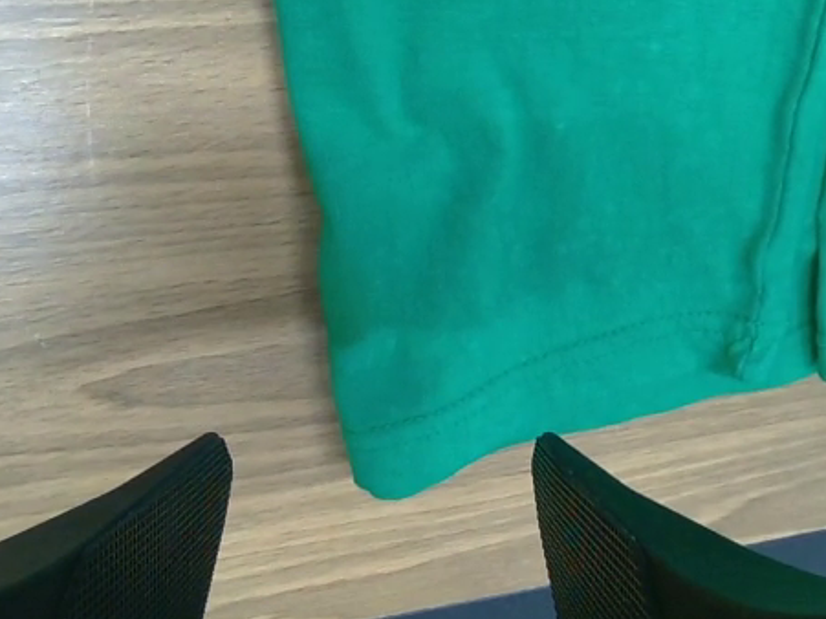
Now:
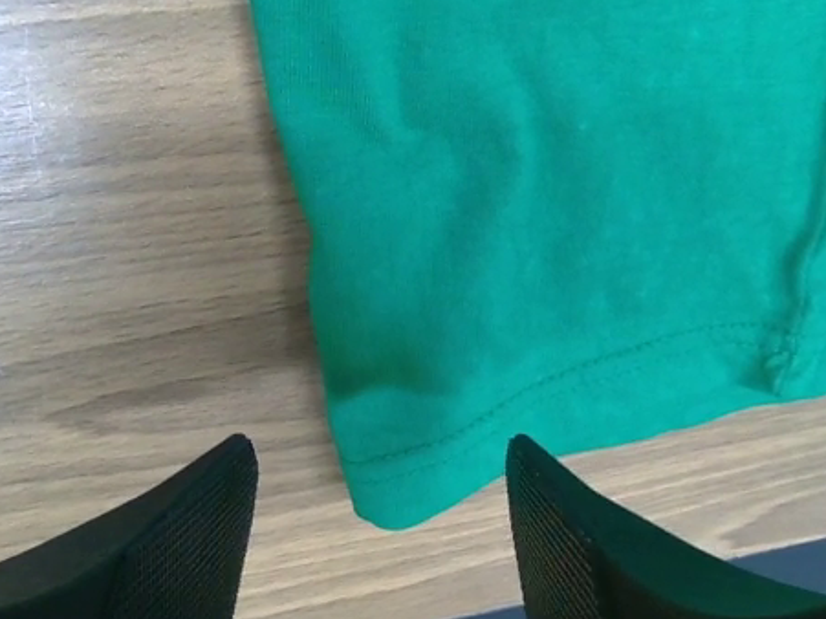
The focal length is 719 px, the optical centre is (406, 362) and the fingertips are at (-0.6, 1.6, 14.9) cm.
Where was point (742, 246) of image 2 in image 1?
[704, 239]
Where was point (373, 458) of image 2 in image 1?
[373, 428]
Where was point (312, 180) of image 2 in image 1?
[324, 168]
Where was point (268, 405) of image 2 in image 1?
[280, 383]
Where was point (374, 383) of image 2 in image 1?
[374, 356]
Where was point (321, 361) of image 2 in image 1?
[328, 341]
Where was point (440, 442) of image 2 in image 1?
[434, 414]
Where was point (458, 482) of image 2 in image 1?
[452, 454]
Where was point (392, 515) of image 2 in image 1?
[391, 484]
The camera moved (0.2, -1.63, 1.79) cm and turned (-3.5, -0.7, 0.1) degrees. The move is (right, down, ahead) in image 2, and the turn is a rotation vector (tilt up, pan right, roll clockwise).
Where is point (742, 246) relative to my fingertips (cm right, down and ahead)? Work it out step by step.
Same point in image 1: (704, 239)
Lens distortion: small
Without the rotation = (704, 239) rotated by (3.5, 0.7, -0.1) degrees = (718, 192)
Disparity in y = 192 - 246 = -54 px
Pixels from centre = 192 - 362 = -170 px
Depth = (focal length · move down - pixels from centre · move ahead) / disparity = (719 · (-1.63) - (-170) · 1.79) / (-54) = (-1171.97 - (-304.3)) / (-54) = -867.67 / (-54) = 16.1 cm
Right of the camera = (x - centre x) · depth / focal length = (742 - 406) · 16.1 / 719 = 7.5 cm
Down from the camera = (y - centre y) · depth / focal length = (246 - 362) · 16.1 / 719 = -2.6 cm
Offset = (right, down, depth) - fingertips = (7.5, -2.6, 16.1) - (-0.6, 1.6, 14.9) = (8.1, -4.2, 1.2) cm
Would the fingertips close on that exact spot? no
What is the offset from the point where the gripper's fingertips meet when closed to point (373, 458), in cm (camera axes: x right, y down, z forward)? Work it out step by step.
Same point in image 1: (373, 428)
Lens distortion: small
Without the rotation = (373, 428) rotated by (3.5, 0.7, -0.1) degrees = (382, 384)
Disparity in y = 384 - 458 = -74 px
Pixels from centre = 384 - 362 = 22 px
Depth = (focal length · move down - pixels from centre · move ahead) / disparity = (719 · (-1.63) - 22 · 1.79) / (-74) = (-1171.97 - 39.38) / (-74) = -1211.35 / (-74) = 16.4 cm
Right of the camera = (x - centre x) · depth / focal length = (373 - 406) · 16.4 / 719 = -0.8 cm
Down from the camera = (y - centre y) · depth / focal length = (458 - 362) · 16.4 / 719 = 2.2 cm
Offset = (right, down, depth) - fingertips = (-0.8, 2.2, 16.4) - (-0.6, 1.6, 14.9) = (-0.2, 0.6, 1.5) cm
Would the fingertips close on that exact spot? maybe
